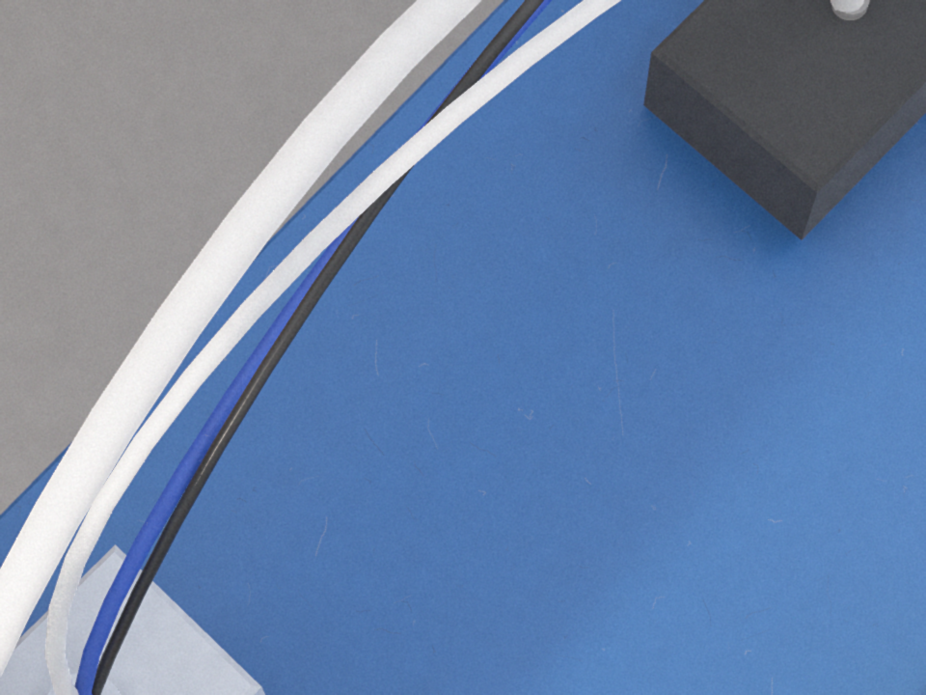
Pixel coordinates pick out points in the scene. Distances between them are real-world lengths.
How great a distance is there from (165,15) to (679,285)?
1.016 m

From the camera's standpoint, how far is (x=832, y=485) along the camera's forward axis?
0.901 meters

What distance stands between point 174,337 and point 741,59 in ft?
1.152

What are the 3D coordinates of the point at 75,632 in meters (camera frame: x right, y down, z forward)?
(-0.120, 0.088, 0.780)

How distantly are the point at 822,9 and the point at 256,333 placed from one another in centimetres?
23.6

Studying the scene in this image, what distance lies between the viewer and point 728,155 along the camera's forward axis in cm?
92.0

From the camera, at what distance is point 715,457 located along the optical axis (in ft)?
2.968

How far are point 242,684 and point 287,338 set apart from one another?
0.451 feet

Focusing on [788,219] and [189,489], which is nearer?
[189,489]

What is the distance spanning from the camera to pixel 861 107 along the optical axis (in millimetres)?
892

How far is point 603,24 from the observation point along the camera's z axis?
95.9 centimetres

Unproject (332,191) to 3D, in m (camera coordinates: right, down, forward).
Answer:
(-0.049, -0.058, 0.938)

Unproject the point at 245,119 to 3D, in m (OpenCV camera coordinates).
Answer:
(-0.159, -0.167, 1.843)

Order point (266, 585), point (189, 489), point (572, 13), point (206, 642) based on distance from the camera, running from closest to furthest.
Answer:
point (572, 13), point (189, 489), point (206, 642), point (266, 585)

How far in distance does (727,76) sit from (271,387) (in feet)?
0.652

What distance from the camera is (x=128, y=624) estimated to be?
2.432ft

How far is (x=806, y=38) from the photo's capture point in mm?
901

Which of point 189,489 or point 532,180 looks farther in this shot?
point 532,180

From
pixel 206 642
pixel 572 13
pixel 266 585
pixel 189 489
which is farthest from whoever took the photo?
pixel 266 585

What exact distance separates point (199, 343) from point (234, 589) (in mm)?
93

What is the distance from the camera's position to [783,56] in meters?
0.899

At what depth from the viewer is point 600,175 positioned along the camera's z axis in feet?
3.082

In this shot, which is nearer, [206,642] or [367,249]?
[206,642]
